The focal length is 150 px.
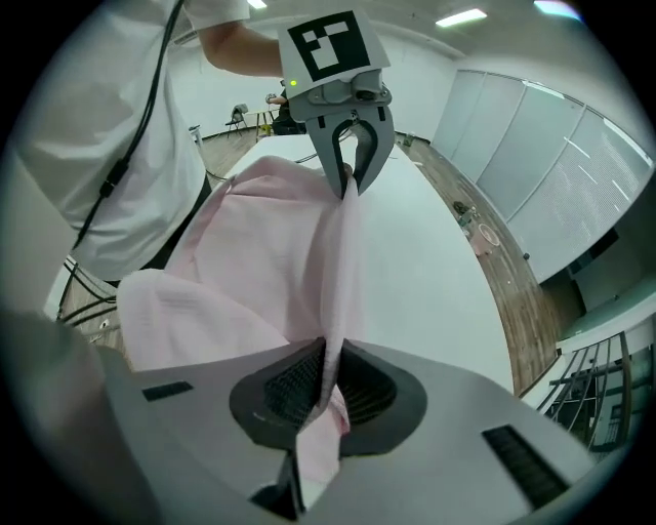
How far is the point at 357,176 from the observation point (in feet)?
0.630

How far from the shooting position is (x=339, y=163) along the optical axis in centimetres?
17.6

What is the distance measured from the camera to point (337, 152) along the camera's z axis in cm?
16.6

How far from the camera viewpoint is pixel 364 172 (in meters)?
0.184

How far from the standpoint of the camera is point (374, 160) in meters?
0.171

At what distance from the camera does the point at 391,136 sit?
0.490 ft

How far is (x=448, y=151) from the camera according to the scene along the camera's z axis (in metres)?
2.688

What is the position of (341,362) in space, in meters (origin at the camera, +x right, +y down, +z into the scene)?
(0.006, 0.070, 0.097)

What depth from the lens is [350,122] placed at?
14.2cm

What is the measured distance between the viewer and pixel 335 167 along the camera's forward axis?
178 millimetres

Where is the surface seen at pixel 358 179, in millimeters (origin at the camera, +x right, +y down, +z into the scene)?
(33, -112, 192)

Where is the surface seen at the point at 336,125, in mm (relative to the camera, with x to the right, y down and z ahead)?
(3, -157, 142)
